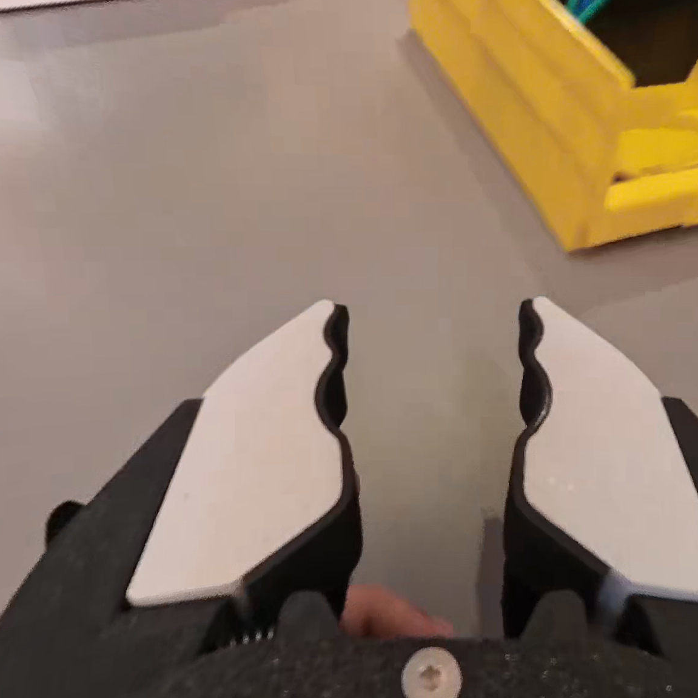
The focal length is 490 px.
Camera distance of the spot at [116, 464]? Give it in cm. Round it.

Estimated at 21 cm.

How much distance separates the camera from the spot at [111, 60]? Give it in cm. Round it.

The camera is 37 cm from the spot at [111, 60].

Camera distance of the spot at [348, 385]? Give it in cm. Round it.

22 cm.

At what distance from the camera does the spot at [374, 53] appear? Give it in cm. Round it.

About 37 cm.

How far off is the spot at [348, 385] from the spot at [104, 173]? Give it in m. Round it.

My estimate is 0.20 m.

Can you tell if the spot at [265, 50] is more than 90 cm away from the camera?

no

